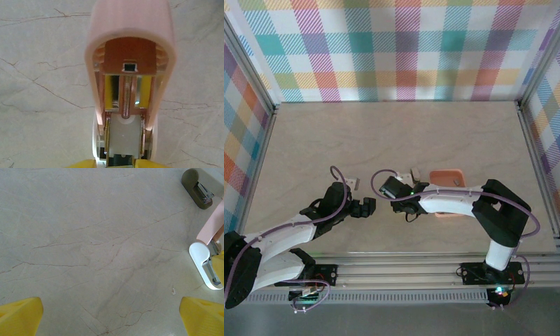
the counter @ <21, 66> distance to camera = 0.120 m.
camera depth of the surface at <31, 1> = 0.122 m.
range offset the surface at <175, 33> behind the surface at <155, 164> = 0.034 m.
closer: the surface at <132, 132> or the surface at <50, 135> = The surface at <132, 132>.
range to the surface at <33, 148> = 0.117 m.
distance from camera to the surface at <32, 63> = 0.120 m.
